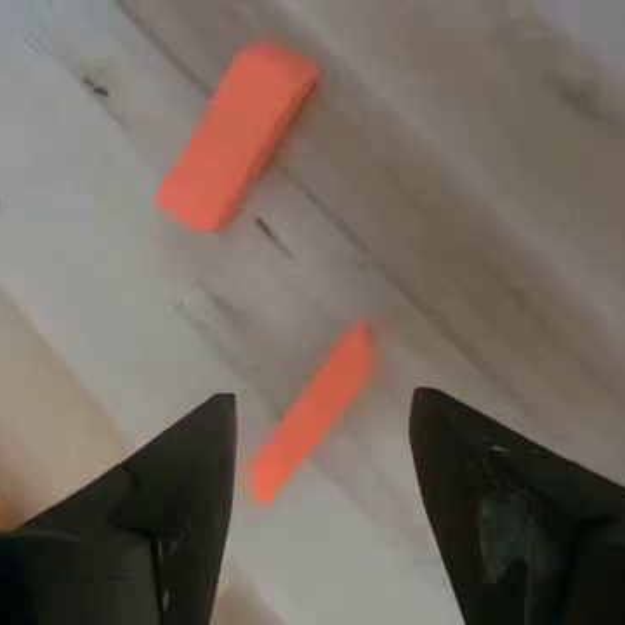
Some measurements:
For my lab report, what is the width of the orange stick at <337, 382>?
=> 12 mm
